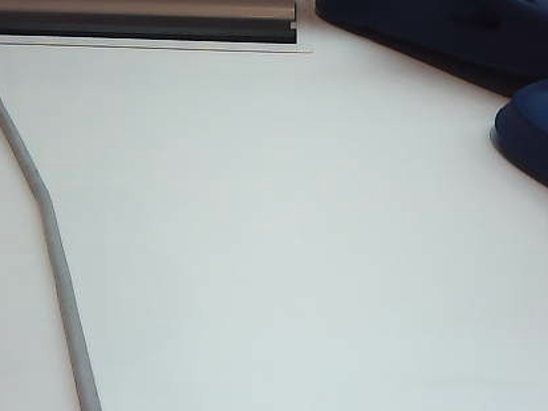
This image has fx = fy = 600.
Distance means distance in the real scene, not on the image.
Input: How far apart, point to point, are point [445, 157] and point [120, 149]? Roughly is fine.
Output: 20 centimeters
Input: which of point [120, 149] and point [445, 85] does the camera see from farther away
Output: Point [445, 85]
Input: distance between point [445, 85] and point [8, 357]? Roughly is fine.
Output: 34 centimeters
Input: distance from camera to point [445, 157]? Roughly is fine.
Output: 37 centimeters
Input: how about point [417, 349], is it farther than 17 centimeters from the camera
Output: Yes
